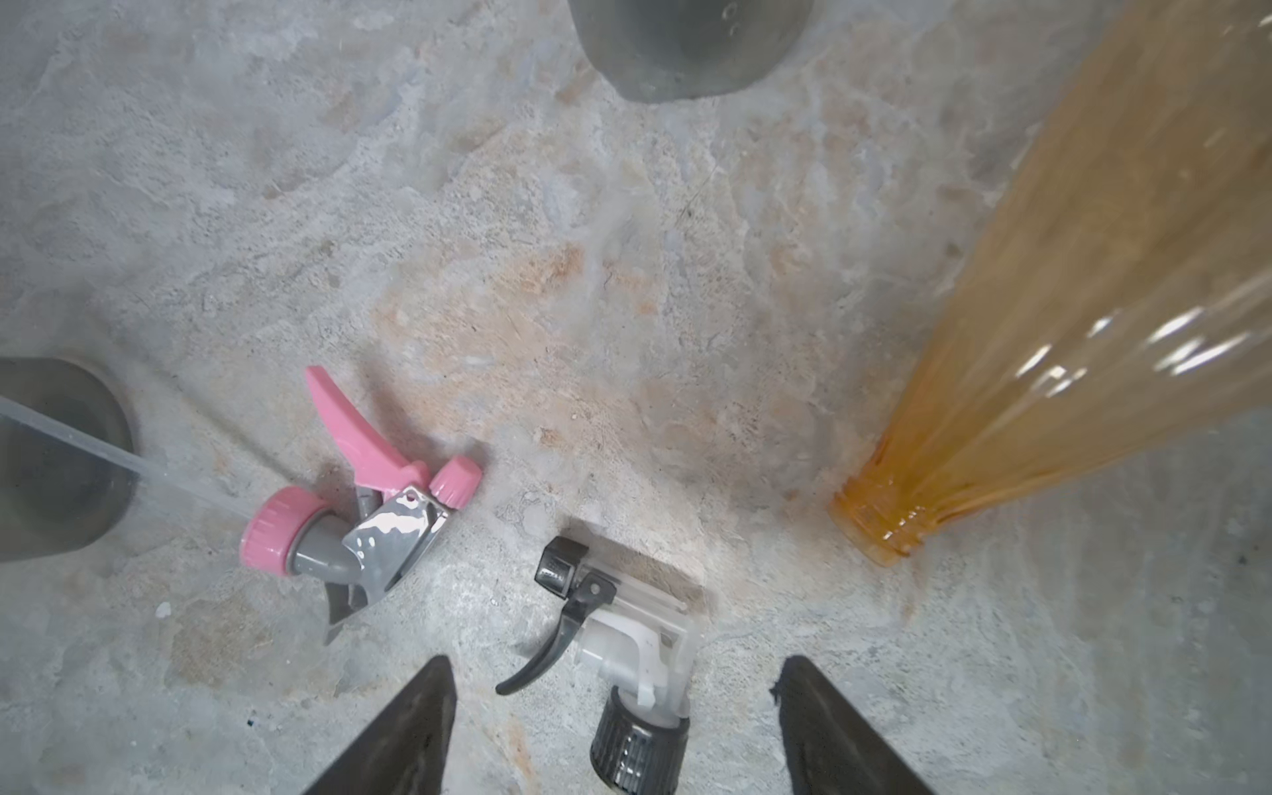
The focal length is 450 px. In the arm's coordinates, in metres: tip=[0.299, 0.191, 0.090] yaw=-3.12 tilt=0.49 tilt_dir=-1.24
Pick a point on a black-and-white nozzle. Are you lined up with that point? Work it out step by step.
Black-and-white nozzle: at (634, 654)
Where the gripper would land: (652, 562)
Gap right in the image ≈ -0.006 m
Gap up in the image ≈ -0.029 m
Image right, in the arm's axes = (cos(yaw), sin(yaw)) = (cos(-3.12), sin(-3.12)) = (-1.000, -0.022)
Image up, in the arm's axes = (-sin(yaw), cos(yaw)) = (0.022, -1.000)
Move = gap right * image right + gap up * image up = -0.006 * (-1.000, -0.022) + (-0.029) * (0.022, -1.000) = (0.005, 0.029) m
New position = tip + move = (0.299, 0.191) + (0.005, 0.029) = (0.304, 0.220) m
Distance to move = sqrt(0.005^2 + 0.029^2) = 0.029 m
Lined up (within 0.02 m)? 0.029 >= 0.02, so no
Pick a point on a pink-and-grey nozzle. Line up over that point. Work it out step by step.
Pink-and-grey nozzle: at (390, 538)
Where the gripper would land: (652, 562)
Gap right in the image ≈ -0.101 m
Gap up in the image ≈ 0.008 m
Image right, in the arm's axes = (cos(yaw), sin(yaw)) = (cos(-3.12), sin(-3.12)) = (-1.000, -0.022)
Image up, in the arm's axes = (-sin(yaw), cos(yaw)) = (0.022, -1.000)
Move = gap right * image right + gap up * image up = -0.101 * (-1.000, -0.022) + 0.008 * (0.022, -1.000) = (0.101, -0.006) m
New position = tip + move = (0.299, 0.191) + (0.101, -0.006) = (0.400, 0.185) m
Distance to move = sqrt(0.101^2 + (-0.006)^2) = 0.101 m
Lined up already (within 0.02 m)? 0.101 >= 0.02, so no
